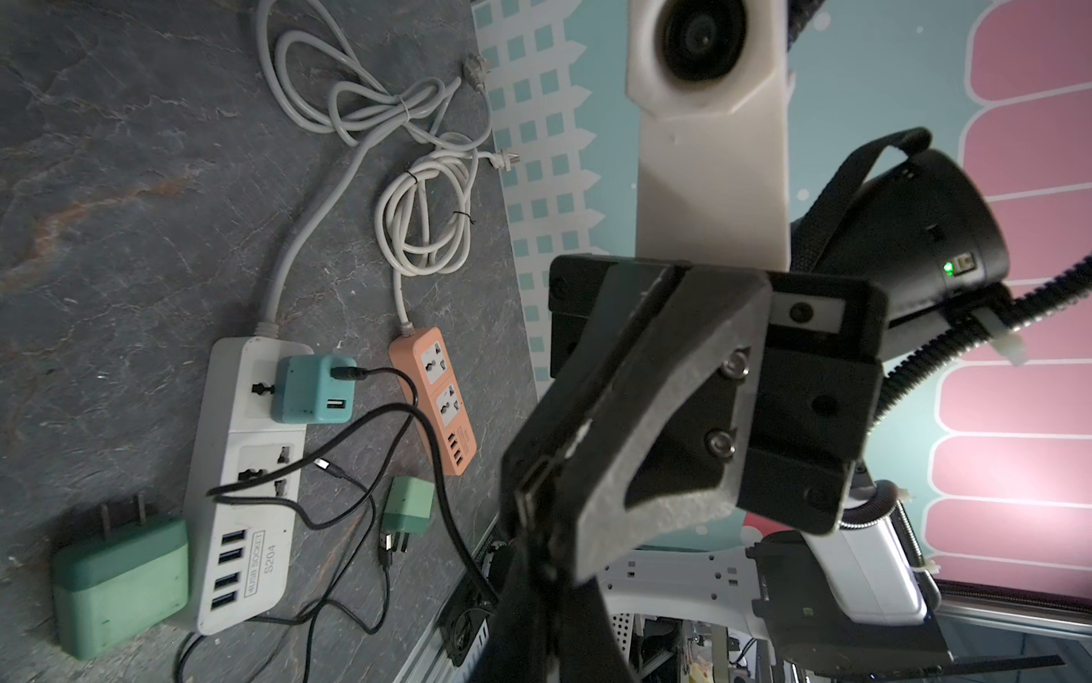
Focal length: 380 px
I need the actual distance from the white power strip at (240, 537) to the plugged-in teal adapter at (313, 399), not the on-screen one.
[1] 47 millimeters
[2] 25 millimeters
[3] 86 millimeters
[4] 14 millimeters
3
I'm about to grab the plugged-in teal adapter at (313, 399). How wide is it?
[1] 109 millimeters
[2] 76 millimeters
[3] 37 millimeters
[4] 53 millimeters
4
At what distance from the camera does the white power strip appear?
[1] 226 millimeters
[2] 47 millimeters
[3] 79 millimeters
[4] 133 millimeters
1
